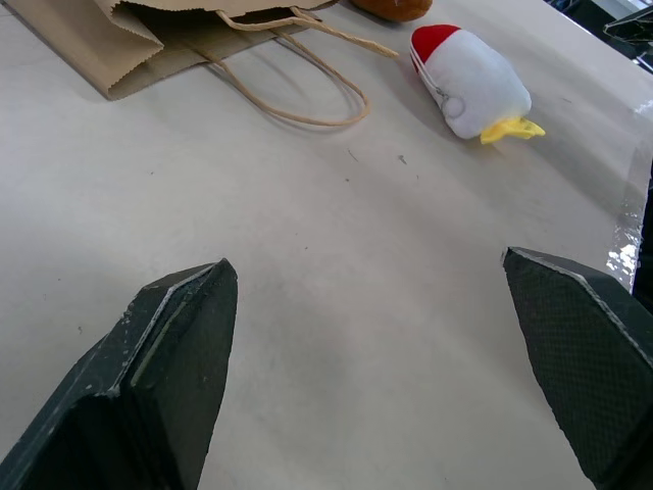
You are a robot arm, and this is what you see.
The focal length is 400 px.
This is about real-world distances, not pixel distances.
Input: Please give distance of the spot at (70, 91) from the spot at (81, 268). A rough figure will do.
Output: 4 in
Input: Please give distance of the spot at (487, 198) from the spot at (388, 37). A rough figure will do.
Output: 7 in
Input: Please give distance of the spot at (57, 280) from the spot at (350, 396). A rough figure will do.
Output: 4 in
